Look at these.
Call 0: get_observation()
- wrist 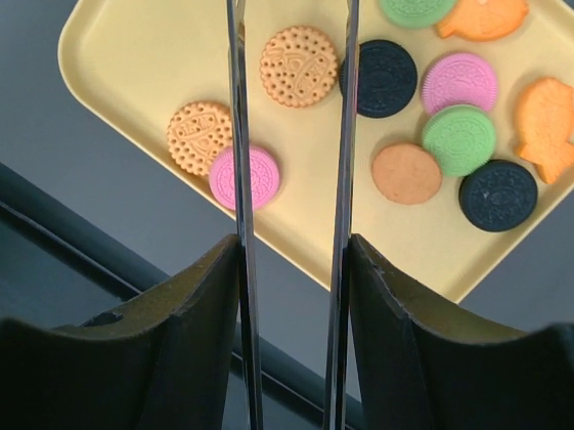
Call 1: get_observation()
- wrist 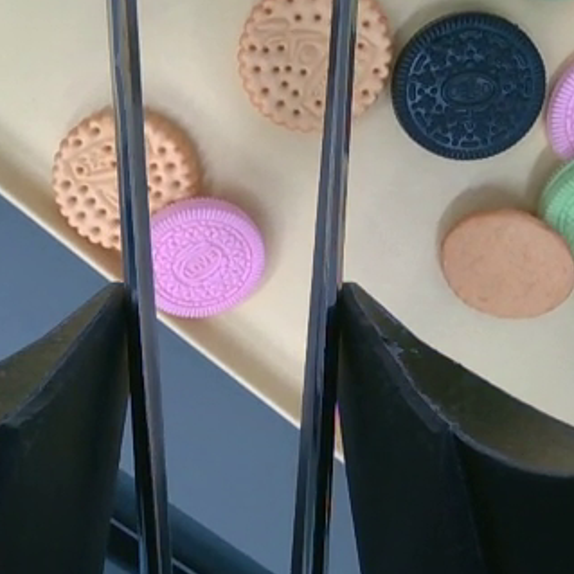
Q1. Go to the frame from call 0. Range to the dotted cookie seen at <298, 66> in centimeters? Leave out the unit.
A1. 24.0

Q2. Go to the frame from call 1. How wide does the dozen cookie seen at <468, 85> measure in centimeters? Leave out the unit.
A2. 4.6

